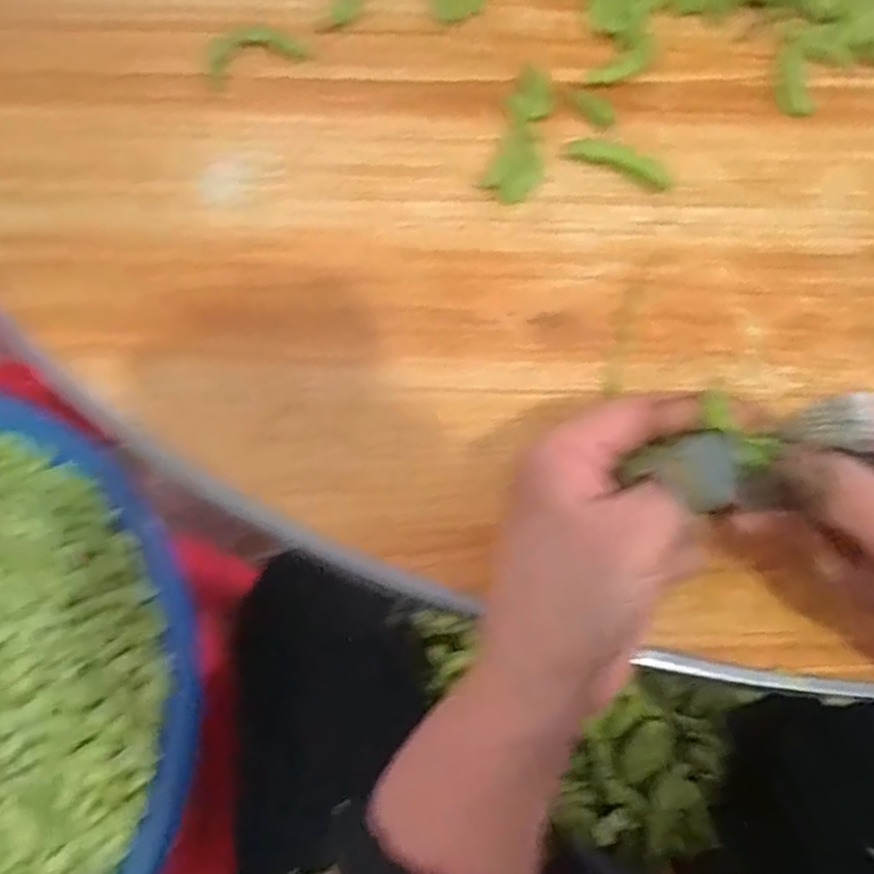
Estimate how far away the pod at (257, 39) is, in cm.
40.2
